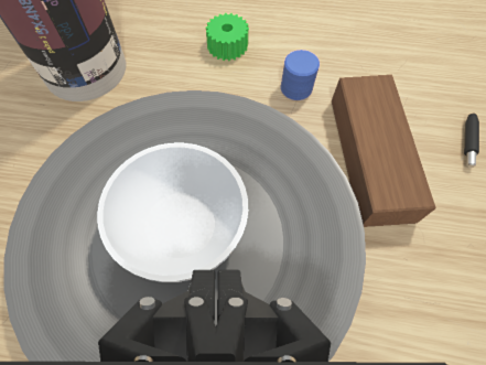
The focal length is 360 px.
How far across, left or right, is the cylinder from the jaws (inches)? 2.3in right, approximately.
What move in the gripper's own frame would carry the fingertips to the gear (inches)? To get to the gear: 0.3in right, 4.1in up and 7.5in forward.
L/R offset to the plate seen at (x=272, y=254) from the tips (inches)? Roughly 1.3in right.
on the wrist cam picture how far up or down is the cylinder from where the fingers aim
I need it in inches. A correction of 3.0in up.
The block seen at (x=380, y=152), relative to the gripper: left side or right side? Easy: right.
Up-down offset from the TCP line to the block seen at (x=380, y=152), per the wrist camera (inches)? You need 1.2in up.
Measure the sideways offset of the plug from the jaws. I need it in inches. Maybe 6.9in right.
